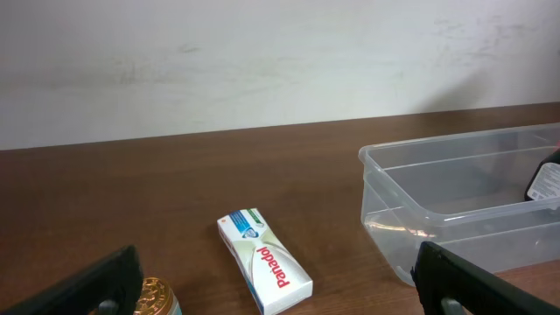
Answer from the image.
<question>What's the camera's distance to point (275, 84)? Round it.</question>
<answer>Roughly 23 inches.</answer>
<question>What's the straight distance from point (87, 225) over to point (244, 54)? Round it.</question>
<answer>Roughly 15 inches.</answer>
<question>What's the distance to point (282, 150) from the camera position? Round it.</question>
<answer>Roughly 21 inches.</answer>
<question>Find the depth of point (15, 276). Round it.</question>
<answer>Roughly 12 inches.</answer>
